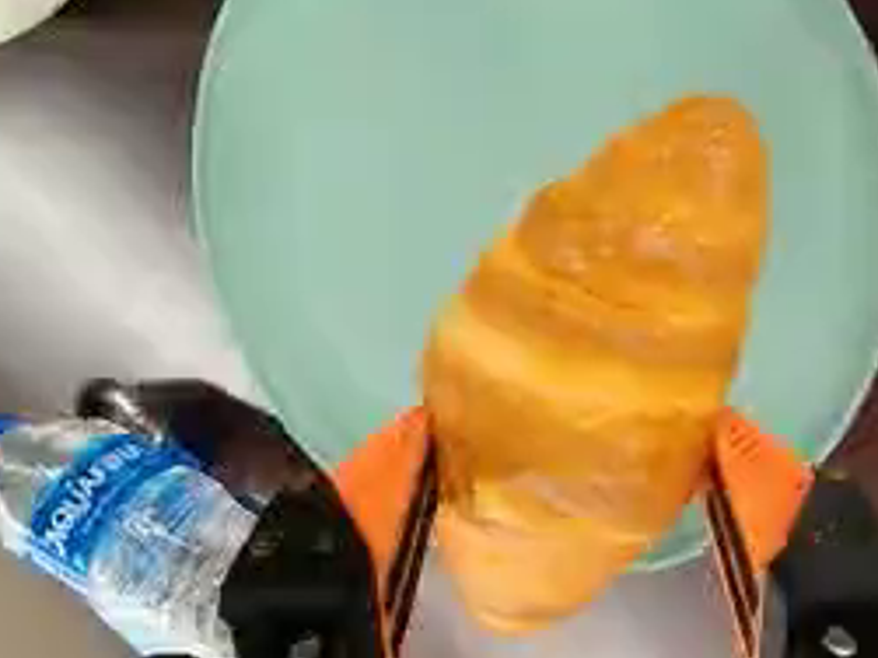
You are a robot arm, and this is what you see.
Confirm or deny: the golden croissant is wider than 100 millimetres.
No
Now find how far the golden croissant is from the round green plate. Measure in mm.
177 millimetres
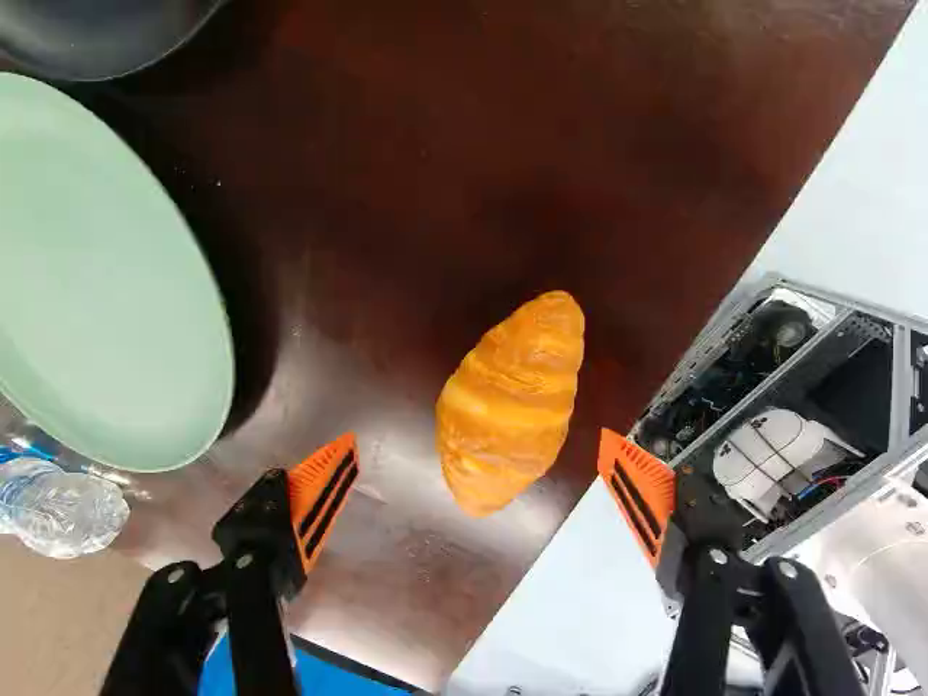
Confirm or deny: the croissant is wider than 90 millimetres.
No
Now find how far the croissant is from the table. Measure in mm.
137 millimetres
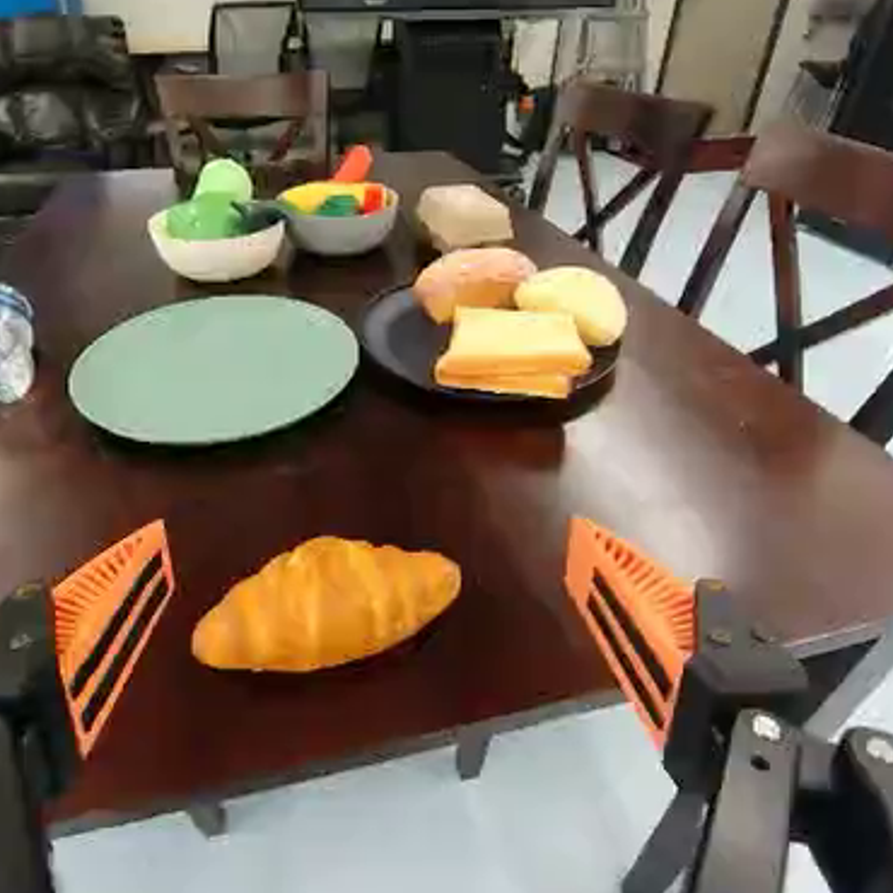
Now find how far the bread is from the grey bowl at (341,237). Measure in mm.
336 millimetres
